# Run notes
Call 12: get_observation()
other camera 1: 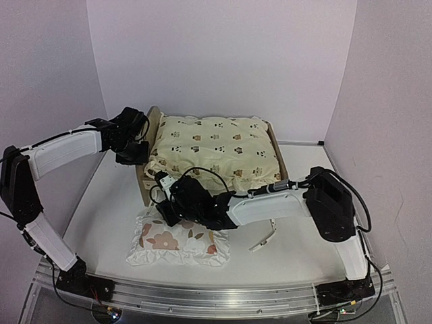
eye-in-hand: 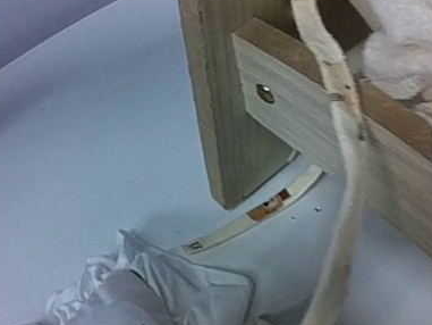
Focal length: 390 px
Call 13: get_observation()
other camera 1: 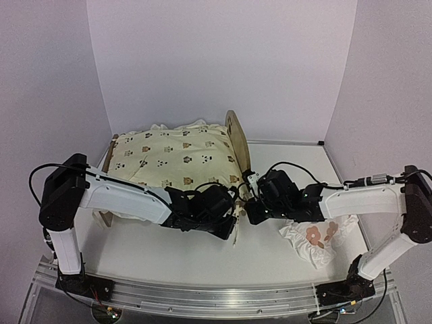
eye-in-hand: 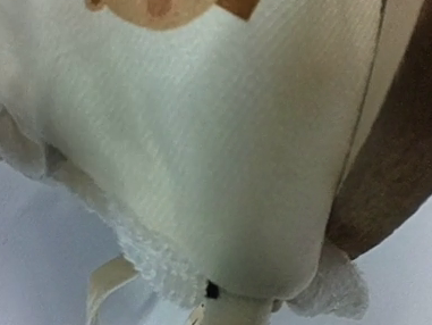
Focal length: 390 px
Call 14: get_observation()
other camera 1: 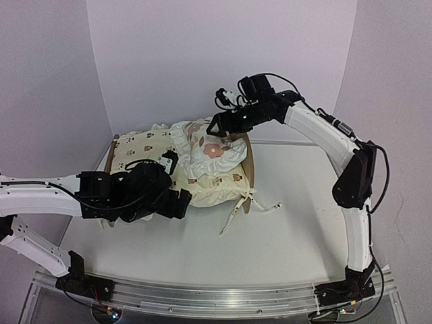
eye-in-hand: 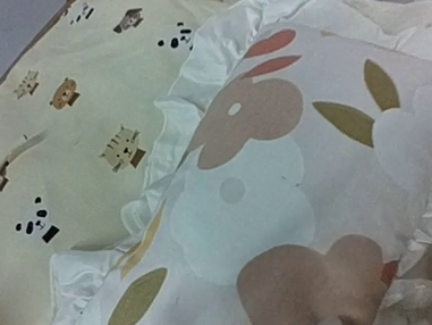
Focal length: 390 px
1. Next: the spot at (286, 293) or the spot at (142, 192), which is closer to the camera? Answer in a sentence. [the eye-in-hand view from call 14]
Of the spot at (286, 293) and the spot at (142, 192), the shallower in depth is the spot at (286, 293).
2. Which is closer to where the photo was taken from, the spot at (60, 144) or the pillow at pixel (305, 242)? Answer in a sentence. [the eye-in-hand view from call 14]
Between the spot at (60, 144) and the pillow at pixel (305, 242), the lens is nearest to the pillow at pixel (305, 242).
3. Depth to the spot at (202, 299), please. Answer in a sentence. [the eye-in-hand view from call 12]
Seen from the camera, the spot at (202, 299) lies at a depth of 0.209m.
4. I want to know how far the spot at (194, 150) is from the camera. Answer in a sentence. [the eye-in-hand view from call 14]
The distance from the camera to the spot at (194, 150) is 0.176m.
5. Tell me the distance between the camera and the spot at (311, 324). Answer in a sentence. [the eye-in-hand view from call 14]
Relative to the camera, the spot at (311, 324) sits at a depth of 0.120m.
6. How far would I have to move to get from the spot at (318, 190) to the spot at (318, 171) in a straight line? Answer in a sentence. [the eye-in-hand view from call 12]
A straight line from the spot at (318, 190) to the spot at (318, 171) would be 0.015m long.
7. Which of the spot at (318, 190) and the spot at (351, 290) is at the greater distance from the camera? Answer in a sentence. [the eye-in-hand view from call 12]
Of the pair the spot at (318, 190) and the spot at (351, 290), the one farther out is the spot at (318, 190).
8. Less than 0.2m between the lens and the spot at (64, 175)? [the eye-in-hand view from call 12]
no
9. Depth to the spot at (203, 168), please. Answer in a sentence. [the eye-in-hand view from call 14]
The spot at (203, 168) has a depth from the camera of 0.159m.
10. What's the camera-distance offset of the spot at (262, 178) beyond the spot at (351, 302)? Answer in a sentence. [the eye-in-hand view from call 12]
The extra depth of the spot at (262, 178) over the spot at (351, 302) is 0.047m.
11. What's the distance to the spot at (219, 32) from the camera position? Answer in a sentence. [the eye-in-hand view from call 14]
Along the camera's viewing axis, the spot at (219, 32) is 0.262m out.
